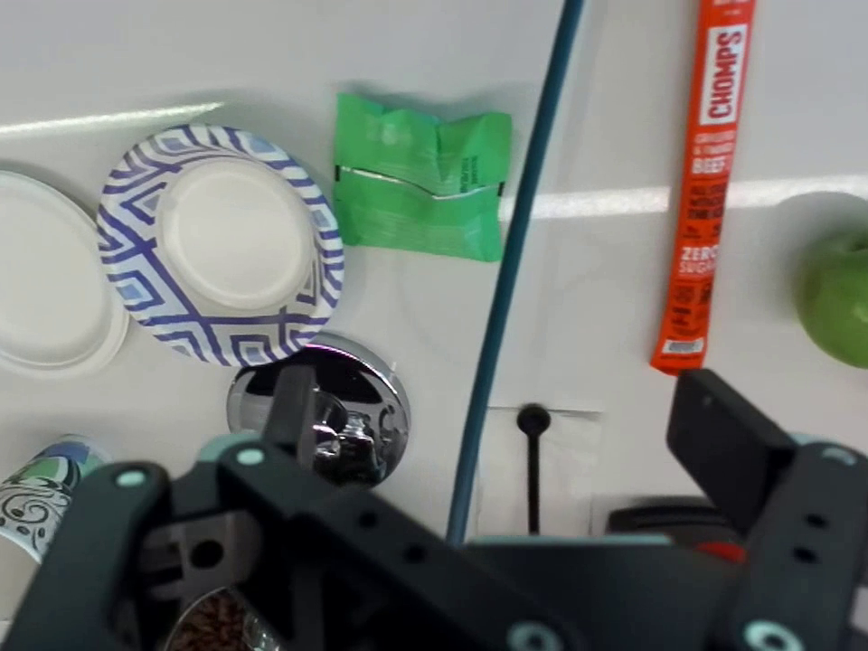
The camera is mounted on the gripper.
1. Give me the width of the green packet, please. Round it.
10 cm.
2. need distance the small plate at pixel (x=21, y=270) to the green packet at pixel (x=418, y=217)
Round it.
28 cm.
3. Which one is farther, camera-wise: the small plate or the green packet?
The small plate.
